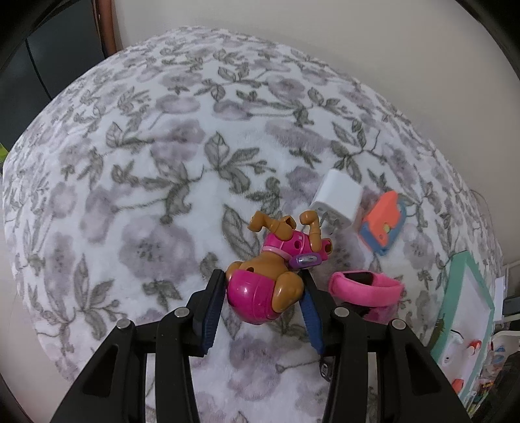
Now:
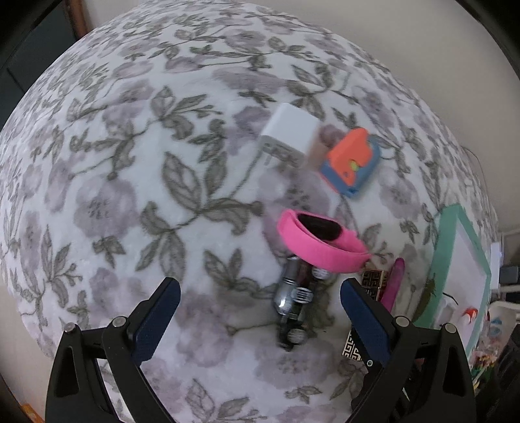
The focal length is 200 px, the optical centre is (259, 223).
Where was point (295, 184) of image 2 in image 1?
[339, 244]
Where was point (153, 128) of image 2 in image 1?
[209, 177]
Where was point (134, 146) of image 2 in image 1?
[190, 193]
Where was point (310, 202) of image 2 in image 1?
[350, 260]
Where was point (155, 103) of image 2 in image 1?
[209, 150]
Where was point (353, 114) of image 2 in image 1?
[383, 174]
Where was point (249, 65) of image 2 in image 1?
[295, 120]
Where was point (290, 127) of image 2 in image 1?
[340, 194]
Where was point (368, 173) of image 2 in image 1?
[396, 233]
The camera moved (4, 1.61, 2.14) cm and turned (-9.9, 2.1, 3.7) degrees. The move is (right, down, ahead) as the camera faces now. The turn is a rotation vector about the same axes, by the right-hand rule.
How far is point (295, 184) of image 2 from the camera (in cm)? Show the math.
Match in image 1: (339, 244)
Lens distortion: too large to triangulate
Estimated depth ~ 16.1 cm
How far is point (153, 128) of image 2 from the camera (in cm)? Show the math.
Match in image 1: (209, 177)
Lens distortion: too large to triangulate
Estimated depth ~ 15.2 cm
